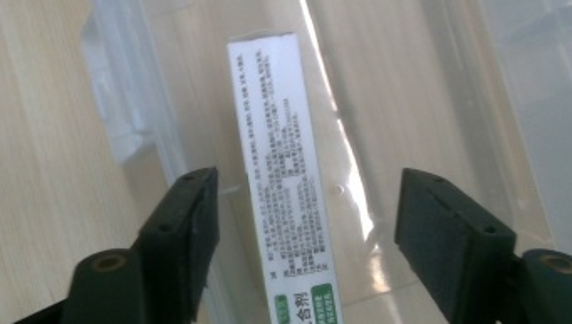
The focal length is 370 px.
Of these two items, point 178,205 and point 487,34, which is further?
point 487,34

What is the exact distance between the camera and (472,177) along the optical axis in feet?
0.79

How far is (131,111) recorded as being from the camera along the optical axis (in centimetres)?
13.3

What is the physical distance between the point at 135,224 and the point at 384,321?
0.564ft

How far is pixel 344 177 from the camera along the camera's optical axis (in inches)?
9.33

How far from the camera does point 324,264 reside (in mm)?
138

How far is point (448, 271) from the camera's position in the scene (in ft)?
0.26

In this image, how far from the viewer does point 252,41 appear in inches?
5.43

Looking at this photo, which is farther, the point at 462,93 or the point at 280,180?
the point at 462,93

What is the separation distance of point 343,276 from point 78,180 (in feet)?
0.59

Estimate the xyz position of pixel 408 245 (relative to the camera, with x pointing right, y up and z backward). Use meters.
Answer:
(0.033, -0.023, -0.099)

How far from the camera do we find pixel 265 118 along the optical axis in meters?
0.14

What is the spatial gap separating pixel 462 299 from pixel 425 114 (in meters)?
0.18

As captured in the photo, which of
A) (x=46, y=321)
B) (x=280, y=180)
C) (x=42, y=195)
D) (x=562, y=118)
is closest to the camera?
(x=46, y=321)

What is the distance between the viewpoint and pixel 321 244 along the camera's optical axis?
0.14m

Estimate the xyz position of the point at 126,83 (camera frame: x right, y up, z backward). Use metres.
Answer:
(-0.059, 0.029, -0.133)

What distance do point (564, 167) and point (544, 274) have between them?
22.9cm

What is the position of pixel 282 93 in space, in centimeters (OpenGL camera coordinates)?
(-0.1, 2.6, -13.8)

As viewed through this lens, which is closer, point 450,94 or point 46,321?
point 46,321

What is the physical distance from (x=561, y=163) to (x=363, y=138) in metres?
0.13

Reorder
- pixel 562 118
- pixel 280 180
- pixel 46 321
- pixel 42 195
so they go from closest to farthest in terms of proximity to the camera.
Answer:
pixel 46 321
pixel 280 180
pixel 42 195
pixel 562 118

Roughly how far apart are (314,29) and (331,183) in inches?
3.97

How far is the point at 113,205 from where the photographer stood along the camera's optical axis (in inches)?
8.95
